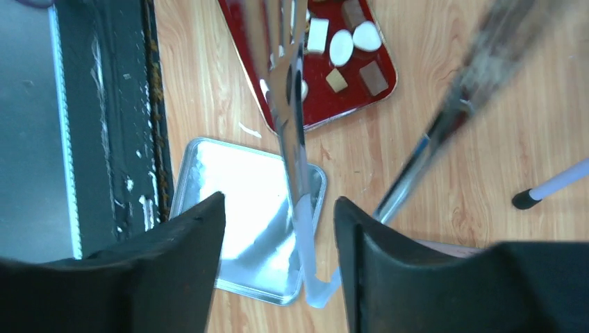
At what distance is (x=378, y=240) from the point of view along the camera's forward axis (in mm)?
85

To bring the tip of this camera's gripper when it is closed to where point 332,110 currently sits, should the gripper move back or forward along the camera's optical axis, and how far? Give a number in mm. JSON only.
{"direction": "forward", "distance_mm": 221}

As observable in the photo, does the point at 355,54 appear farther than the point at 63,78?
No

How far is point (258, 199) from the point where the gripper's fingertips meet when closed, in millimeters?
241

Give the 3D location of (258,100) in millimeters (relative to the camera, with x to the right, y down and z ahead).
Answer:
(-41, -81, 373)

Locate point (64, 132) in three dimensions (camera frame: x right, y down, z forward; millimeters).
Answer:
(-311, -45, 405)

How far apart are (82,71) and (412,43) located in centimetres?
43.2

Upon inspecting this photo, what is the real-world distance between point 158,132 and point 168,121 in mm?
21

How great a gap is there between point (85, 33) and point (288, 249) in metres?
0.40

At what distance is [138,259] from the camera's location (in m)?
0.07

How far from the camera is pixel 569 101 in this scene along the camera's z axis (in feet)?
1.14

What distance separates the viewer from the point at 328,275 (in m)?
0.38

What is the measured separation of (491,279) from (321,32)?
1.182ft

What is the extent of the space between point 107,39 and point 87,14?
4.3 cm

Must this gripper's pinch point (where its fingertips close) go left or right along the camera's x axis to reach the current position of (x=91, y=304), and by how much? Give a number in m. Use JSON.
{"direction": "left", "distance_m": 0.031}

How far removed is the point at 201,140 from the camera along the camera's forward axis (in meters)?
0.39

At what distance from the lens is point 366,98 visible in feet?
1.19

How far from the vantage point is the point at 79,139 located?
0.40 metres

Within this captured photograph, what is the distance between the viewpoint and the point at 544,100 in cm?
35.1

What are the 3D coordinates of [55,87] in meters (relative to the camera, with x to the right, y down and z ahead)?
(-0.322, -0.107, 0.403)

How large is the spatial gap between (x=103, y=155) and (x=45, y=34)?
183 millimetres

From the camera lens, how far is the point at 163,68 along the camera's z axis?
39.2 cm

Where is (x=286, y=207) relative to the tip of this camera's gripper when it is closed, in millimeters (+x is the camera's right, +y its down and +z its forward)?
(-1, 37, 234)

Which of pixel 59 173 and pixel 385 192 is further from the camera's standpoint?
pixel 59 173

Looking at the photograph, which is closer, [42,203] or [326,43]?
[326,43]
